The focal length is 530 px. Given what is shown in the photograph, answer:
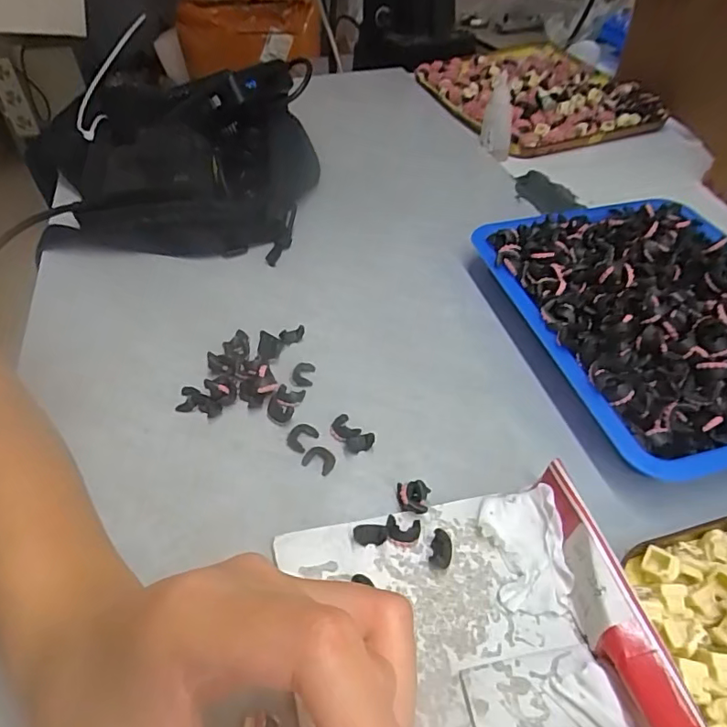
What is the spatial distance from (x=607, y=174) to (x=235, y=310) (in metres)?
0.381

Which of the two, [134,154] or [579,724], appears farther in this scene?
[134,154]

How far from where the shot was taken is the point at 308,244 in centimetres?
41.3

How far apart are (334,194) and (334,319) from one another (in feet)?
0.553

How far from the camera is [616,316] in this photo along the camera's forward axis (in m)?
0.288

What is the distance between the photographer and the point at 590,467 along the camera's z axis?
269 millimetres

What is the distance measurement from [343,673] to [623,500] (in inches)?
7.96

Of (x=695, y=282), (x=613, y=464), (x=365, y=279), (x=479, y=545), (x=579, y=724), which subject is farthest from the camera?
(x=365, y=279)

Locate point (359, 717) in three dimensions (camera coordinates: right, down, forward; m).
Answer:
(-0.001, 0.069, 0.103)

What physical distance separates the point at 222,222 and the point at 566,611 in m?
0.331

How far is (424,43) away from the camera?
2.803 feet

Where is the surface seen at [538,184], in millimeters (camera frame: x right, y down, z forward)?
(156, -159, 469)

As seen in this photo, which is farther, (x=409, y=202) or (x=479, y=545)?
(x=409, y=202)

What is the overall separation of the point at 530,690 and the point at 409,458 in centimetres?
11.5

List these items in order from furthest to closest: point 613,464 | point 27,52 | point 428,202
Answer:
point 27,52
point 428,202
point 613,464

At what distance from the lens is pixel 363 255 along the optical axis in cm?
40.3

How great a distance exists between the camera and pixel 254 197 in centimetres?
41.1

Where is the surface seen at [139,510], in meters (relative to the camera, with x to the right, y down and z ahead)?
(-0.108, 0.071, 0.253)

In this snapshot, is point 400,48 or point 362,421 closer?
point 362,421

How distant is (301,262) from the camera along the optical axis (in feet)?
1.305

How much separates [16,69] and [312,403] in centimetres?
226.4

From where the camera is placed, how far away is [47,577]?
0.613 ft

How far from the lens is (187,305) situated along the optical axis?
357 millimetres
